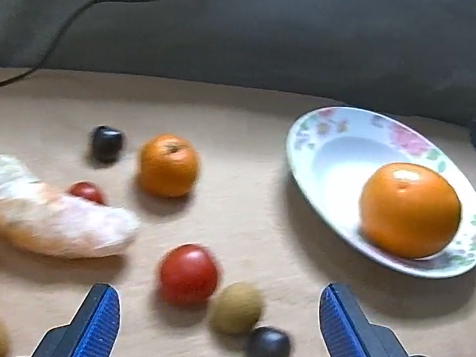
**is a 0.013 metres opening between the fingers wide enough for the tomato at (189, 275)?
a: Yes b: No**
b

**Right or left: which way would the big orange at (410, 211) need to move to be horizontally centred in the frame?
a: left b: right**
a

**In the image, does the big orange at (410, 211) appear up or down from the tomato at (189, 275)?
a: down b: up**
b

**quick one: does the big orange at (410, 211) move right or left to get to the tomato at (189, 275)?
a: left b: right**
a

